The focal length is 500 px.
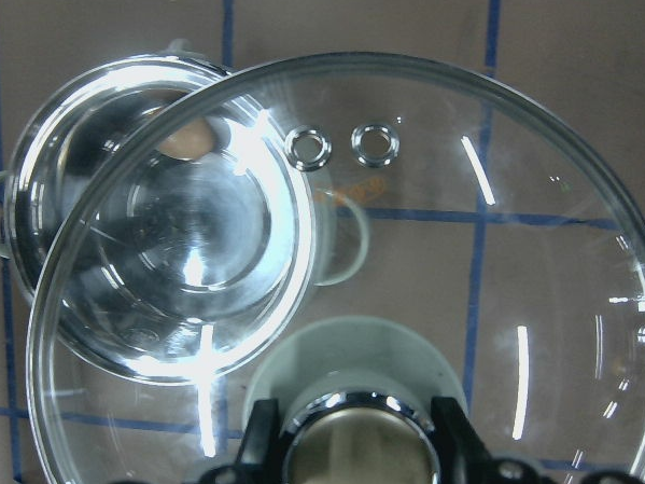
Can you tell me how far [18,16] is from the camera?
19.16 inches

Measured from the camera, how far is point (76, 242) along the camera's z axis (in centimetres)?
19.0

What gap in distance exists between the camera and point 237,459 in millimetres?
124

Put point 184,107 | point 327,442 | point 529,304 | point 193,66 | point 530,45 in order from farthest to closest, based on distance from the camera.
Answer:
point 529,304
point 530,45
point 193,66
point 184,107
point 327,442

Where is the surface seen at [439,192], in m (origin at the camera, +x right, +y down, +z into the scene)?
(0.109, -0.046, 0.465)

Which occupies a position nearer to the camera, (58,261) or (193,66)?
(58,261)

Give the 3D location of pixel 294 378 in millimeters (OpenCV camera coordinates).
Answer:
(-8, 41, 150)

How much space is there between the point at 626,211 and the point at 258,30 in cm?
37.8

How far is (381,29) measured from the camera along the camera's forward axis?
45.1 cm

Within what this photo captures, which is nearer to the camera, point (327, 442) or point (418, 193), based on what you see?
point (327, 442)

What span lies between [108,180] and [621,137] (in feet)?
1.423

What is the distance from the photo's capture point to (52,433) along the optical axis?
19.0 cm

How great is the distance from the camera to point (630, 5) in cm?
42.6

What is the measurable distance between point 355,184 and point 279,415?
0.329 metres

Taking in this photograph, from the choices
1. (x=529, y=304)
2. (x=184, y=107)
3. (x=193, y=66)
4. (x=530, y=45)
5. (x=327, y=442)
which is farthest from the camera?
(x=529, y=304)

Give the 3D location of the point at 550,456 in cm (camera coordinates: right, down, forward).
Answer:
(22.3, 21.0, 48.6)

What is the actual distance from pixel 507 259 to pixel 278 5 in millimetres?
317

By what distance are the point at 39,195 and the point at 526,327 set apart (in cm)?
43.8

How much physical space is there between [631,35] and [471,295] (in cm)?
26.6

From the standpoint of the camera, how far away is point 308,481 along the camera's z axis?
0.127 m

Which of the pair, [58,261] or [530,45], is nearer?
[58,261]

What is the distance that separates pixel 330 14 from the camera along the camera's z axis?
454 millimetres

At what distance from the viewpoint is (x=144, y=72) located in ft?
1.170
